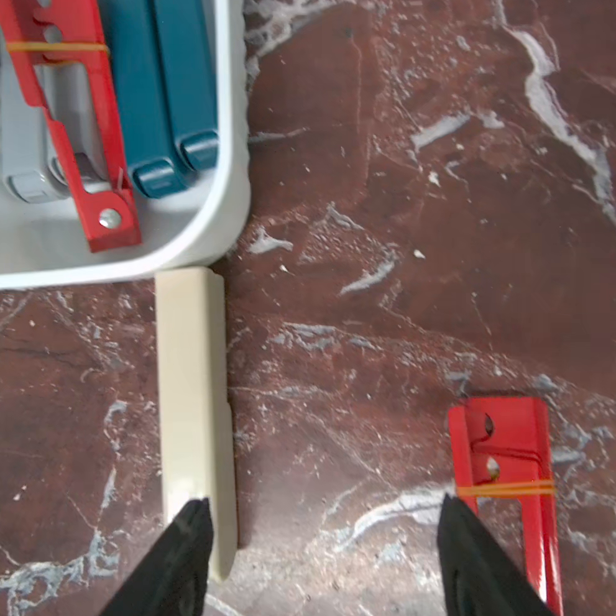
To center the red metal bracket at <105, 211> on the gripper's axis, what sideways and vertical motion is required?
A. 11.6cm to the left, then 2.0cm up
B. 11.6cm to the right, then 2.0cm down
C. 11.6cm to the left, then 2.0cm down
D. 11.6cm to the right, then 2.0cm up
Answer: A
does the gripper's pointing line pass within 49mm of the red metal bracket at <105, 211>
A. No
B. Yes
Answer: A
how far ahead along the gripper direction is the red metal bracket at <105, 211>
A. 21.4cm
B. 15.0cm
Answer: B
